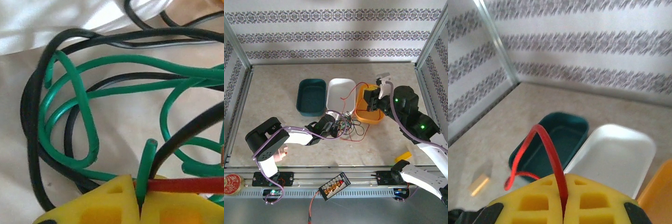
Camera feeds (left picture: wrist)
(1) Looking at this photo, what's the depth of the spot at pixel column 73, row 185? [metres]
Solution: That's 0.109 metres.
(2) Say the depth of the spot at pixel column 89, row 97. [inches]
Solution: Maybe 4.6 inches.
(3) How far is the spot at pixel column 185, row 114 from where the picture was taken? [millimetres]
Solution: Estimated at 127 millimetres.
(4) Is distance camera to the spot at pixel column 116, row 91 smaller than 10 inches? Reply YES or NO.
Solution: YES
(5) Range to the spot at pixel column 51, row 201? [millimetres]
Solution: Close to 106 millimetres.
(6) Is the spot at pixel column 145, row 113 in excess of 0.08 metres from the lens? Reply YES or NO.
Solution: YES
